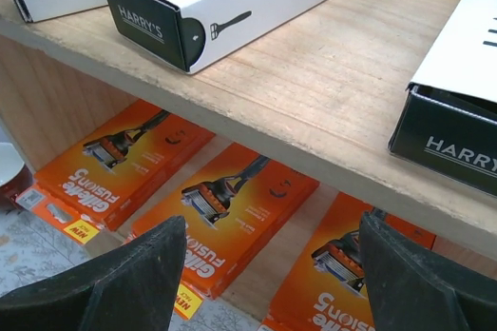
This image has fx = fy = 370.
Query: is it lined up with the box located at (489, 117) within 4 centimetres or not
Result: nope
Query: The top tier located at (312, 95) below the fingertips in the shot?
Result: nope
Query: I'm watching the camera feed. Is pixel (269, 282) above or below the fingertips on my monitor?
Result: below
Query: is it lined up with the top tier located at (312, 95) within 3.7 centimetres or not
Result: yep
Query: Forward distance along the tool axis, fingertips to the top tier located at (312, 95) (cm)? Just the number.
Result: 5.7
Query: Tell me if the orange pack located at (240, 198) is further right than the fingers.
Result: nope
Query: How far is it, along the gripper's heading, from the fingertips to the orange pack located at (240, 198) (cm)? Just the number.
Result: 14.0
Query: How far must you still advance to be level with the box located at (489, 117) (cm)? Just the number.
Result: 0.7
